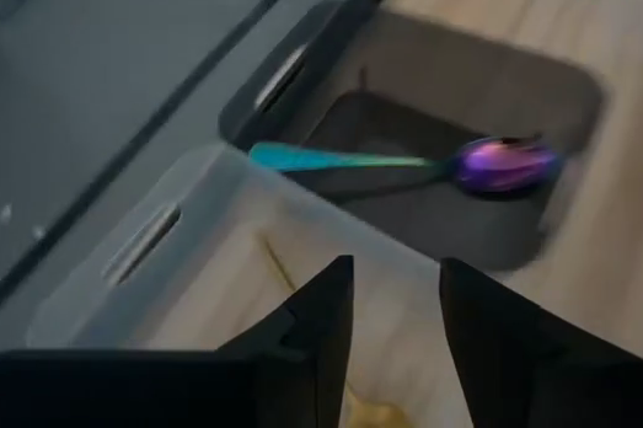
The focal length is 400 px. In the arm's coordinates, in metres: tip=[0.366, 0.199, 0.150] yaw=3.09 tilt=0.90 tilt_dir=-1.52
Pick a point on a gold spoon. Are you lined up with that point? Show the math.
Gold spoon: at (366, 411)
Going straight down, the gripper lands at: (415, 371)
Error right in the image ≈ -0.029 m
Error up in the image ≈ -0.021 m
Image right, in the arm's axes = (cos(yaw), sin(yaw)) = (cos(3.09), sin(3.09)) = (-0.999, 0.052)
Image up, in the arm's axes = (-sin(yaw), cos(yaw)) = (-0.052, -0.999)
Move = error right · image right + error up · image up = -0.029 · (-0.999, 0.052) + (-0.021) · (-0.052, -0.999) = (0.030, 0.019) m
New position = tip + move = (0.366, 0.199) + (0.030, 0.019) = (0.396, 0.218) m
Length of the move = √(0.030² + 0.019²) = 0.036 m
Lined up (within 0.02 m)? 0.036 ≥ 0.02, so no
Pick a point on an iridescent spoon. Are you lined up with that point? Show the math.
Iridescent spoon: at (494, 165)
Going straight down, the gripper lands at: (415, 371)
Error right in the image ≈ 0.061 m
Error up in the image ≈ 0.123 m
Image right, in the arm's axes = (cos(yaw), sin(yaw)) = (cos(3.09), sin(3.09)) = (-0.999, 0.052)
Image up, in the arm's axes = (-sin(yaw), cos(yaw)) = (-0.052, -0.999)
Move = error right · image right + error up · image up = 0.061 · (-0.999, 0.052) + 0.123 · (-0.052, -0.999) = (-0.067, -0.120) m
New position = tip + move = (0.366, 0.199) + (-0.067, -0.120) = (0.299, 0.079) m
Length of the move = √((-0.067)² + (-0.120)²) = 0.137 m
Lined up (within 0.02 m)? 0.137 ≥ 0.02, so no
